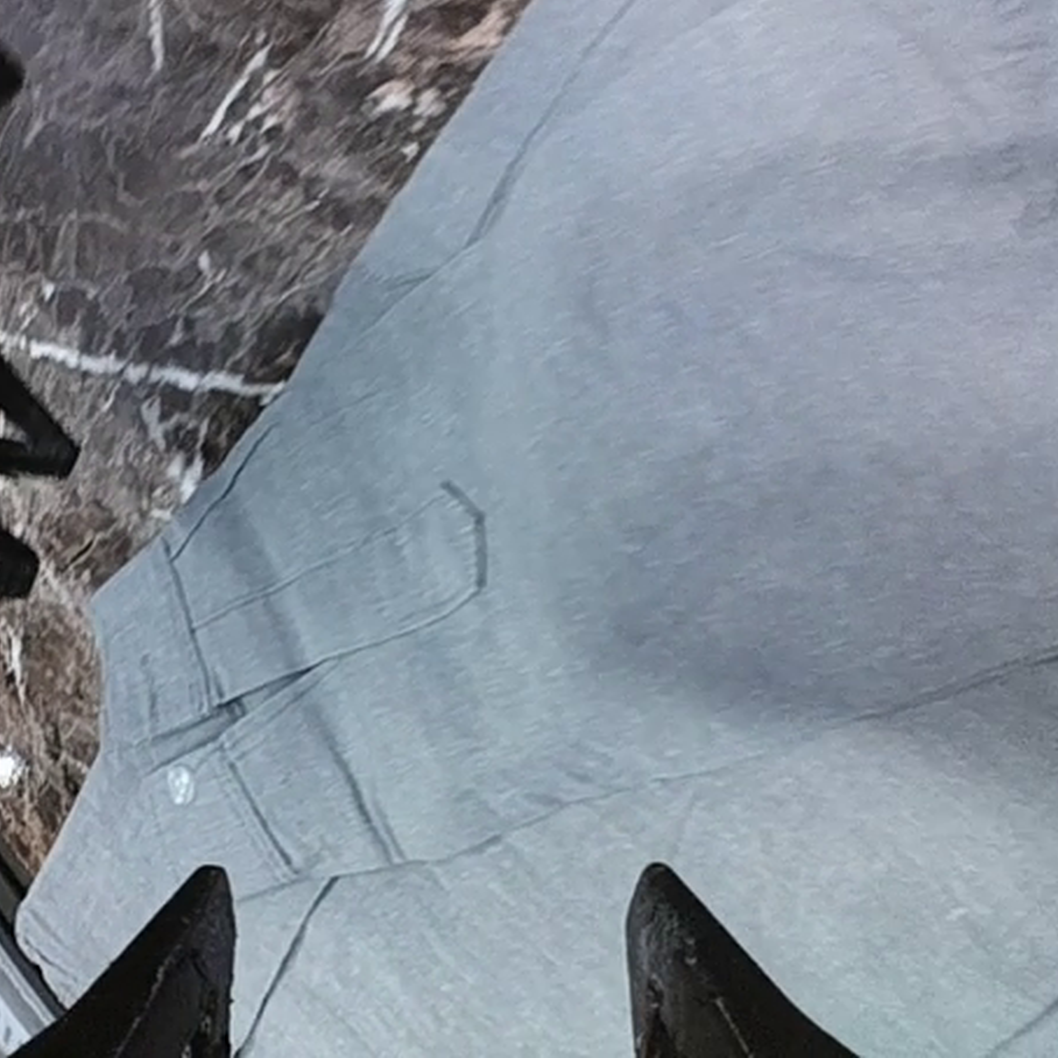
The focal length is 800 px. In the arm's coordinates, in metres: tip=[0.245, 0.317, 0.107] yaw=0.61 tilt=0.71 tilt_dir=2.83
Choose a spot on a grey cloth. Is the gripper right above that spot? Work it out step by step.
Grey cloth: at (707, 509)
Spot straight below the gripper: (611, 766)
Offset right in the image ≈ 0.022 m
Offset up in the image ≈ 0.058 m
Image right, in the arm's axes = (cos(yaw), sin(yaw)) = (cos(0.61), sin(0.61)) = (0.820, 0.573)
Image up, in the arm's axes = (-sin(yaw), cos(yaw)) = (-0.573, 0.820)
Move = offset right · image right + offset up · image up = 0.022 · (0.820, 0.573) + 0.058 · (-0.573, 0.820) = (-0.015, 0.060) m
Goal = tip + move = (0.245, 0.317) + (-0.015, 0.060) = (0.230, 0.377) m
Distance to move = √((-0.015)² + 0.060²) = 0.062 m
Lined up (within 0.02 m)? 0.062 ≥ 0.02, so no
